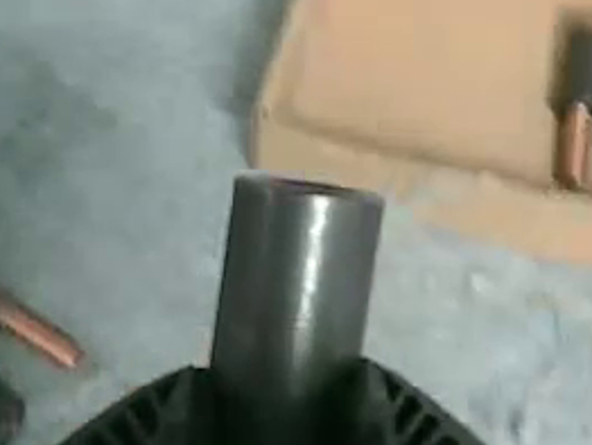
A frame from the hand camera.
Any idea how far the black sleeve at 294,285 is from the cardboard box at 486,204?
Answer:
I get 23.7 cm.
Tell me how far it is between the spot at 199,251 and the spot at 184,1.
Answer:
Approximately 11.0 cm.
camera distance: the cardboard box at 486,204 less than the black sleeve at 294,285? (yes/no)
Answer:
No
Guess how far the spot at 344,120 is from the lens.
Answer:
The camera is 39.1 cm from the spot at 344,120.
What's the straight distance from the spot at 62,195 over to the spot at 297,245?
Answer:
It's about 27.1 cm.
